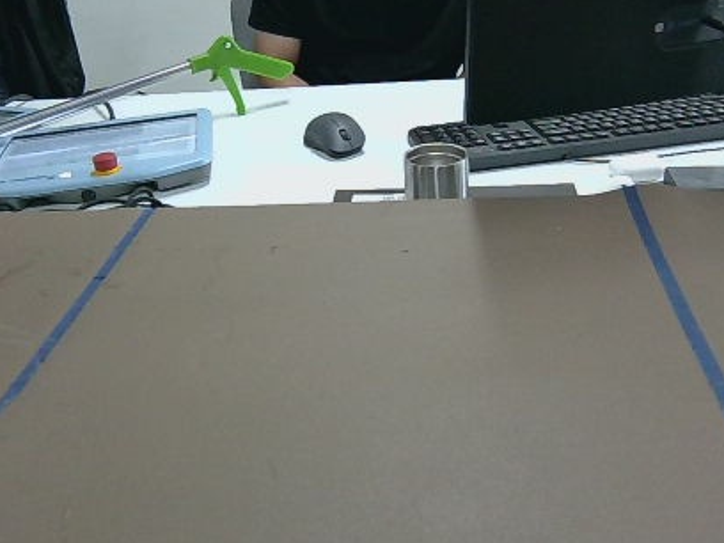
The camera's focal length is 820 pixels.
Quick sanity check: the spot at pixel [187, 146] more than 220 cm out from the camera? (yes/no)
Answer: No
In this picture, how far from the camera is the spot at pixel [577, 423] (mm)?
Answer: 430
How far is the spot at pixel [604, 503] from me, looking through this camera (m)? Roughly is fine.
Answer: 0.38
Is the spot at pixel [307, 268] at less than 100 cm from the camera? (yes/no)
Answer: Yes
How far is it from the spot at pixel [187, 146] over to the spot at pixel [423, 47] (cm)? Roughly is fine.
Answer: 60
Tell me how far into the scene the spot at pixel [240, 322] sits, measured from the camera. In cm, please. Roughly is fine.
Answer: 54
